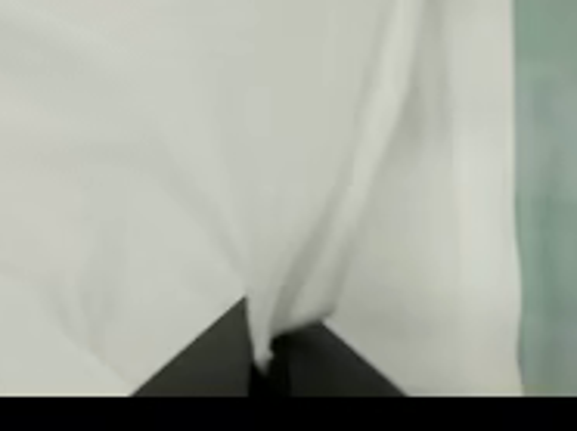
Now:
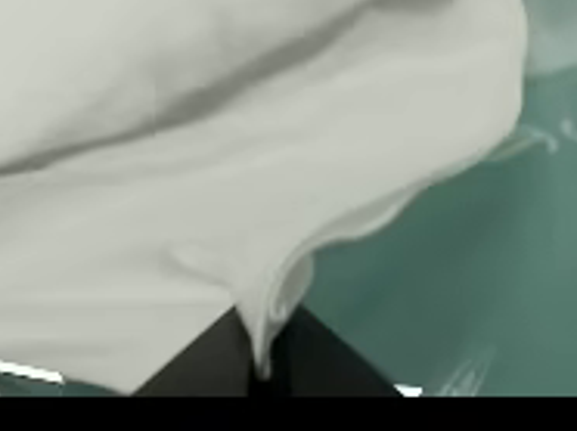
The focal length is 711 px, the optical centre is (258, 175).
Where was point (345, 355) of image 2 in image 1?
on the gripper
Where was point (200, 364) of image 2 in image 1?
on the gripper
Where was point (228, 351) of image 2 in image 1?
on the gripper
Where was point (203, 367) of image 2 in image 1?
on the gripper
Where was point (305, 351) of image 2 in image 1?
on the gripper
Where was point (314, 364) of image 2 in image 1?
on the gripper
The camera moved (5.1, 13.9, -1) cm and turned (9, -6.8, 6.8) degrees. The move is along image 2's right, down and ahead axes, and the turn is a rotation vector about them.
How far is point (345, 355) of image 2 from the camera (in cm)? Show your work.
Match in image 1: it moves with the camera, so can't triangulate
Depth ≈ 15.1 cm
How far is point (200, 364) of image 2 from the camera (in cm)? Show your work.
Match in image 1: it moves with the camera, so can't triangulate
Depth ≈ 14.5 cm
